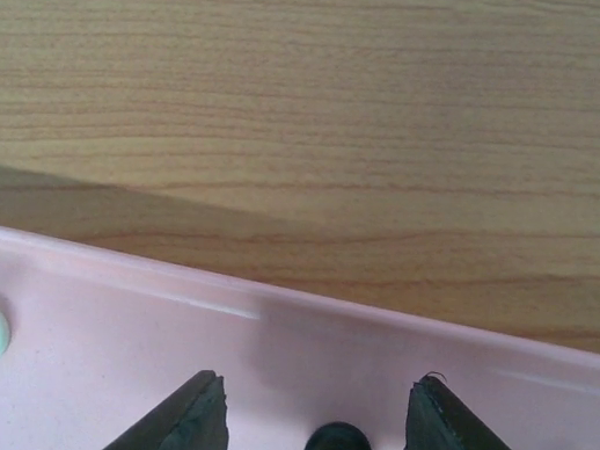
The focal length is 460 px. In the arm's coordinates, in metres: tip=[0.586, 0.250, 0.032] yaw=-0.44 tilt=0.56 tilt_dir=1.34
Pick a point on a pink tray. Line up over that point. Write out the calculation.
Pink tray: pixel (115, 327)
Where the gripper would land: (327, 388)
Error right in the picture ~ -0.054 m
Error up in the picture ~ 0.013 m
Picture right, in the arm's axes = (cos(yaw), sin(yaw)) = (cos(-0.44), sin(-0.44)) = (0.905, -0.426)
Picture up, in the arm's axes = (-sin(yaw), cos(yaw)) = (0.426, 0.905)
Move = error right * picture right + error up * picture up = -0.054 * (0.905, -0.426) + 0.013 * (0.426, 0.905) = (-0.043, 0.035) m
New position = tip + move = (0.586, 0.250) + (-0.043, 0.035) = (0.543, 0.285) m
Distance to move = sqrt((-0.043)**2 + 0.035**2) = 0.055 m
Lined up already (within 0.02 m)? 0.055 >= 0.02, so no
